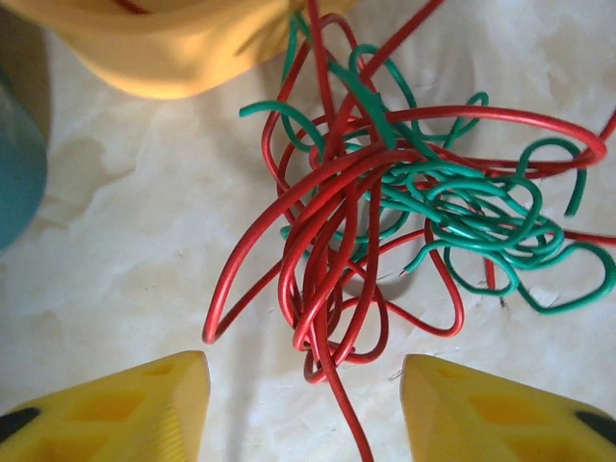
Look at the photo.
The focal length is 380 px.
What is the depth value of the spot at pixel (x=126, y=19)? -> 9.7 cm.
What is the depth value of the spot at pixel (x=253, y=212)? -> 16.3 cm.
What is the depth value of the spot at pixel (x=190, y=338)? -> 15.3 cm.
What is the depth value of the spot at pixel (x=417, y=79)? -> 18.3 cm.
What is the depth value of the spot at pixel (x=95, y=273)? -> 15.1 cm.
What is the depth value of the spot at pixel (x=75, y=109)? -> 15.7 cm.
